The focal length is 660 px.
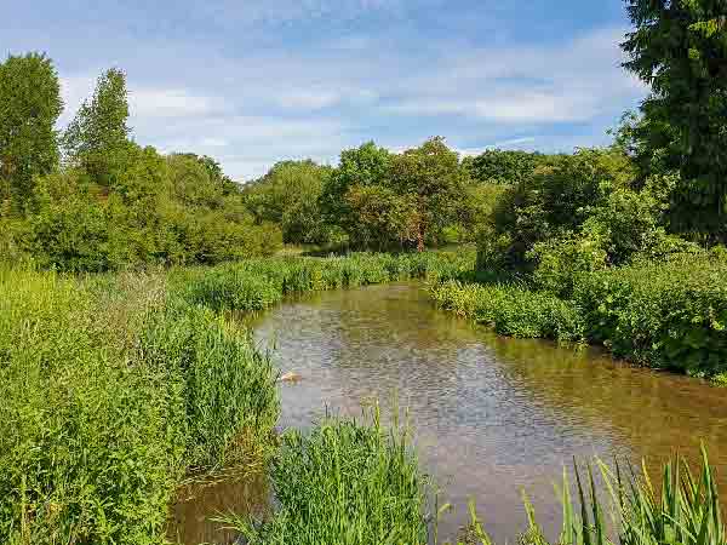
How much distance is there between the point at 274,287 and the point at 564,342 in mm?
13468

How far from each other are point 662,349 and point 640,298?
1.21 meters

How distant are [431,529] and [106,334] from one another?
187 inches

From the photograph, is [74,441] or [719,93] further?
[719,93]

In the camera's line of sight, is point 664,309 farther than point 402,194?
No

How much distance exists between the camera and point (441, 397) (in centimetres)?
1272

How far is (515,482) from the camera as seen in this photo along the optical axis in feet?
27.6

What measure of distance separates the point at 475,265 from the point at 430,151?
49.3 feet

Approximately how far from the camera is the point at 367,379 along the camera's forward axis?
1411cm

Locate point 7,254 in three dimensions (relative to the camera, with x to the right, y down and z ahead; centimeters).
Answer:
(-1229, -61, 2313)

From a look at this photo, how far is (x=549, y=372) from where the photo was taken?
47.5 ft

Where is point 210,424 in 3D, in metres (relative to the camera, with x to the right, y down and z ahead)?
(-1.90, 1.89, 8.25)

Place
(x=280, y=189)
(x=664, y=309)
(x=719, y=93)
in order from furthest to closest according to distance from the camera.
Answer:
1. (x=280, y=189)
2. (x=719, y=93)
3. (x=664, y=309)

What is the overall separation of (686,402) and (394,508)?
821cm

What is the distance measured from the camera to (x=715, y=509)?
2.94 m

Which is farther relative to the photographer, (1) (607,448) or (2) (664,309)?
(2) (664,309)

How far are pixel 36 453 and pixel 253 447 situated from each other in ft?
11.2

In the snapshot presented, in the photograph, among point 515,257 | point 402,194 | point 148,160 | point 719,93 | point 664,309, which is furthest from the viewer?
point 402,194

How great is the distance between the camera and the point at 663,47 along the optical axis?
19323 mm

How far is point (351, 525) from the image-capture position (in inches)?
200

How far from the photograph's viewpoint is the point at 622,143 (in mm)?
22665

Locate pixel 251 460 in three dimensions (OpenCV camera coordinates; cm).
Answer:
(-146, 246, 864)

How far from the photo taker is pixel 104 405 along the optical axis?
605 centimetres
